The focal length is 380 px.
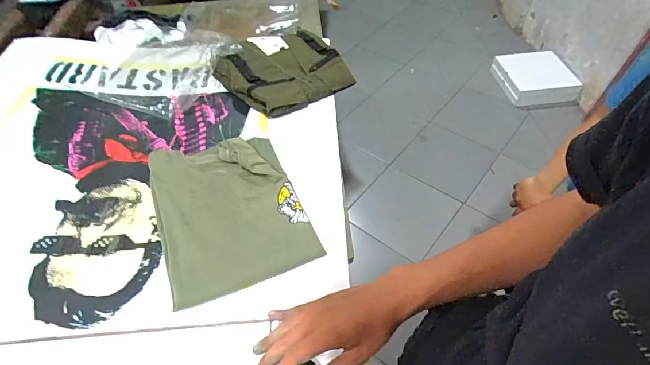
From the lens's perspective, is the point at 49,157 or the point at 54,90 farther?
the point at 54,90

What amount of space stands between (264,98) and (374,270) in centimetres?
104.0

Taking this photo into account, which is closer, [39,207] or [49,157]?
[39,207]

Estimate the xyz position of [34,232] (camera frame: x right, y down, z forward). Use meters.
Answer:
(-0.457, 0.079, 0.597)

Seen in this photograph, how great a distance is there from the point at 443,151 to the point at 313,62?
1.310m

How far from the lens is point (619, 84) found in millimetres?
1578

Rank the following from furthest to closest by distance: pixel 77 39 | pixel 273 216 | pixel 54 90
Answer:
1. pixel 77 39
2. pixel 54 90
3. pixel 273 216

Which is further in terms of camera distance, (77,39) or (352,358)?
(77,39)

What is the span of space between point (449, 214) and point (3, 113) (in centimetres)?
152.1

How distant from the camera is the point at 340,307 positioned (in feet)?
1.331

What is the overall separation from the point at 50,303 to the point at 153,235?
0.160 meters

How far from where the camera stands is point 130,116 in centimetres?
77.4

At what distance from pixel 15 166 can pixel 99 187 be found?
6.32 inches

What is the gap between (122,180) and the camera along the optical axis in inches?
26.72

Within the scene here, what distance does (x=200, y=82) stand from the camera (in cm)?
83.7

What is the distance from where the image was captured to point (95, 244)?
0.600 meters

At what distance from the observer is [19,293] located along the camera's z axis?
53.9 cm

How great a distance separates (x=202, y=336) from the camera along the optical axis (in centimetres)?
46.3

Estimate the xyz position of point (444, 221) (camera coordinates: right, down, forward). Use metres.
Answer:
(0.521, 0.170, 1.657)

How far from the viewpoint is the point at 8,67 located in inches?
34.00

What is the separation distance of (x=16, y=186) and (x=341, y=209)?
557 millimetres

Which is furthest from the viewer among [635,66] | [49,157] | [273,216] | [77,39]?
[635,66]

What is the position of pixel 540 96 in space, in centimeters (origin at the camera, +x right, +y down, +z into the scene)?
(116.8, -46.9, 205.7)
